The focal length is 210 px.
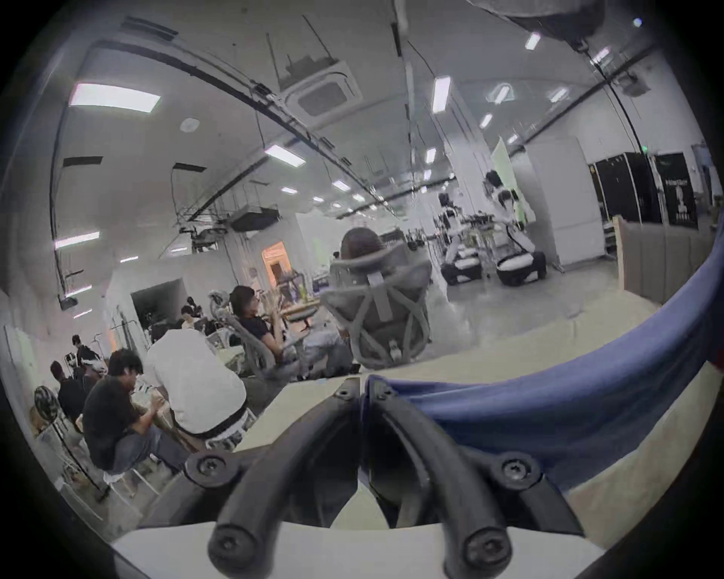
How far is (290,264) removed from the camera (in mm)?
6897

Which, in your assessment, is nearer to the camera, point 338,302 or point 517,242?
point 338,302

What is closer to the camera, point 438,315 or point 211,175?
point 438,315

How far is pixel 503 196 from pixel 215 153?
6171 millimetres

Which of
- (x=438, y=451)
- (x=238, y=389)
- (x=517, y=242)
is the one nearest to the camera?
(x=438, y=451)

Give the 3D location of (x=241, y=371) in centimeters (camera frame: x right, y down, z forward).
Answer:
(-106.6, 72.1, 161.4)

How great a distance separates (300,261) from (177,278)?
4.096 m

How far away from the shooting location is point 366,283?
0.871 meters

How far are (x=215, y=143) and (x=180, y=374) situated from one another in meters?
5.592

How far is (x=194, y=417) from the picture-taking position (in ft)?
2.097

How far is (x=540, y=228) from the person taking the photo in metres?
2.402

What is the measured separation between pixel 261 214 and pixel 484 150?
6618mm

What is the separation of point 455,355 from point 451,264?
113.39 inches

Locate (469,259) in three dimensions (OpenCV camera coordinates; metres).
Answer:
(1.811, -0.520, 3.338)

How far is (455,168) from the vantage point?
473.2 cm

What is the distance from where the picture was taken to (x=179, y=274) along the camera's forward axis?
198.99 inches

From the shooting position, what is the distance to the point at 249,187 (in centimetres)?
613.7

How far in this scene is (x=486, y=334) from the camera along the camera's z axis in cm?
171.6

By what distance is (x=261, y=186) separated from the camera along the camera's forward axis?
21.383ft

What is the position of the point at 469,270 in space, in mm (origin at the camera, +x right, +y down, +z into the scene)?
(1775, -326, 3272)

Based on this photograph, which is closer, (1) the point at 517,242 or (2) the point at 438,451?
(2) the point at 438,451

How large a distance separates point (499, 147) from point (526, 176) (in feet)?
2.468

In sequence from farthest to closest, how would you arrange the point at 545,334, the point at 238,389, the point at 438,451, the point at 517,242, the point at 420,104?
1. the point at 420,104
2. the point at 517,242
3. the point at 238,389
4. the point at 545,334
5. the point at 438,451
